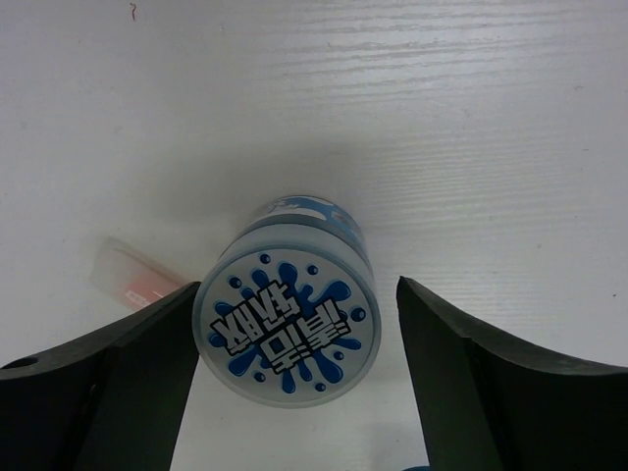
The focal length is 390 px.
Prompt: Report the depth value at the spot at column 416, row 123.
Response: 0.177 m.

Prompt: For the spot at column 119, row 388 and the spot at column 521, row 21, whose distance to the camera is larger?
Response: The spot at column 521, row 21.

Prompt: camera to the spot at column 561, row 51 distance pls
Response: 0.166 m.

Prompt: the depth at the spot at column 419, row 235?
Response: 0.193 m.

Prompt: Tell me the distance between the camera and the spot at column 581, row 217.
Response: 0.187 m.

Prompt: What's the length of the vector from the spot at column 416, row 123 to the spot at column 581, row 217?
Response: 0.094 m.

